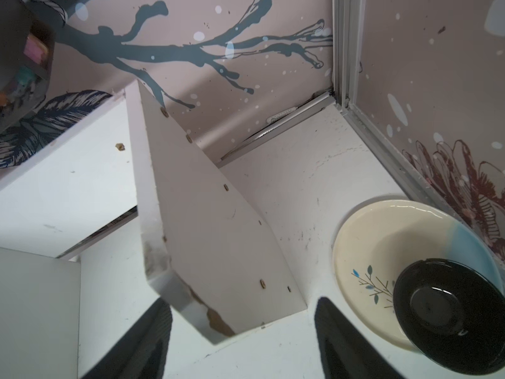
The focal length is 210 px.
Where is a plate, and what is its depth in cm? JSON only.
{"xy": [393, 233], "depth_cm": 36.3}
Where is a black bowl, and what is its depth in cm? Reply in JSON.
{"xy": [452, 311], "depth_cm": 28.7}
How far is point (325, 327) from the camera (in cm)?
8.3
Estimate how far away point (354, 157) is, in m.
0.447
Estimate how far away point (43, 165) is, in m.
0.193
